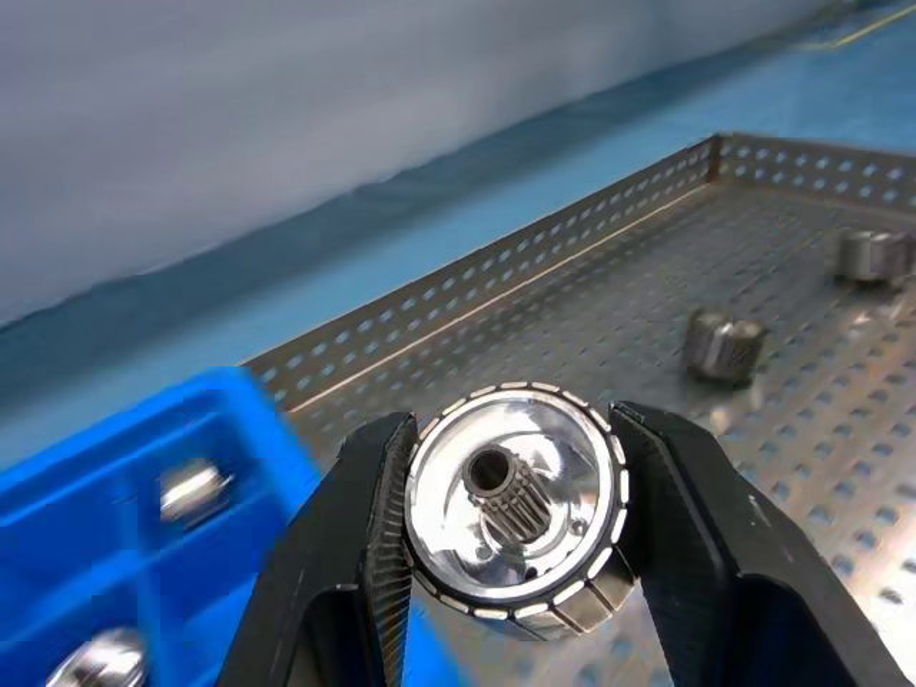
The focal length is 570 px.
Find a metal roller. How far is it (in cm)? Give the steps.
Position in the image: (723, 347)
Opposite edges: (713, 380), (730, 316)
Size in pixels = √((730 − 713)² + (380 − 316)²) = 66 px
Real size ≈ 3.3 cm
Depth = focal length × real size / size in pixels = 570 × 3.3 / 66 = 28.5 cm
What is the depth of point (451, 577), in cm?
8.2
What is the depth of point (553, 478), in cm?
9.0
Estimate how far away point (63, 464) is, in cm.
21.5
